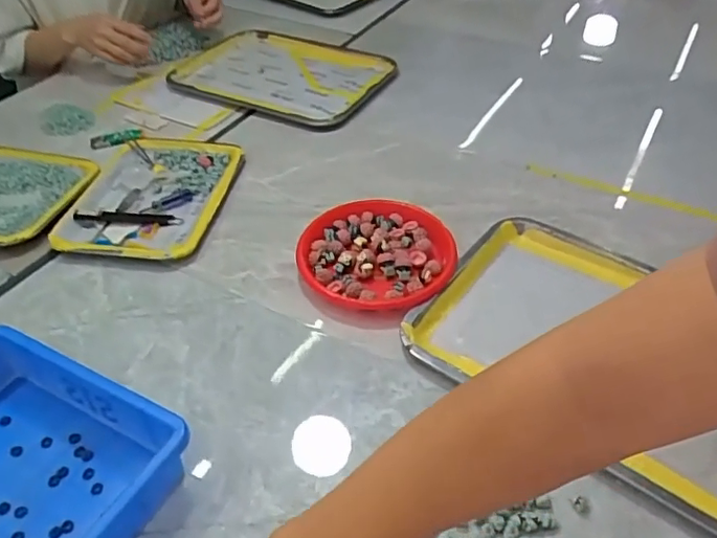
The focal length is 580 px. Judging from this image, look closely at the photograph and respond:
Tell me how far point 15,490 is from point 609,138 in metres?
1.034

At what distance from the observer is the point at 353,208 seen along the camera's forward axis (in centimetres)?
73.1

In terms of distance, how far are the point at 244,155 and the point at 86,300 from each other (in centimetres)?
30.2

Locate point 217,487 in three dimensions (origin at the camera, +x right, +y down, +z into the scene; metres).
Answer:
(-0.119, 0.184, 0.494)

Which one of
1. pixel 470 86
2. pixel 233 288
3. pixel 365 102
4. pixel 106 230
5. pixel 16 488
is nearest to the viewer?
pixel 16 488

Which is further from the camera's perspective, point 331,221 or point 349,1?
point 349,1

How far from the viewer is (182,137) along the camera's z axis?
0.899 metres

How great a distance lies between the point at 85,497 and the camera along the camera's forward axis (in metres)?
0.485

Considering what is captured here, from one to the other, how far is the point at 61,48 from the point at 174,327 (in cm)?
64.8

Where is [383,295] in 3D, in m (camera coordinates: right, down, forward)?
(0.028, 0.029, 0.639)

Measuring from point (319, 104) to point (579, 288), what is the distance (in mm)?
527

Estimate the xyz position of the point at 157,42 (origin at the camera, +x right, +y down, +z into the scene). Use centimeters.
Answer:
(-36.7, -41.4, 106.9)

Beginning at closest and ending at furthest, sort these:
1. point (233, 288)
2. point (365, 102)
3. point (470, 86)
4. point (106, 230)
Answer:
point (233, 288) < point (106, 230) < point (365, 102) < point (470, 86)

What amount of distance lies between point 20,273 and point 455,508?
598 millimetres

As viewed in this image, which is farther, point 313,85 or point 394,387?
point 313,85

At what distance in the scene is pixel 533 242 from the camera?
0.706m

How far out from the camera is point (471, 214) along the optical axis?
0.758 meters

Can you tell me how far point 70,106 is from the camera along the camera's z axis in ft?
3.183

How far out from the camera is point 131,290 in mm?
665

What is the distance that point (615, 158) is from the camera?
1095mm

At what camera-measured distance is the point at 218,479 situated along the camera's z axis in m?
0.498

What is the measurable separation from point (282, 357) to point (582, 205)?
434mm

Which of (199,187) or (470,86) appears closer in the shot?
(199,187)
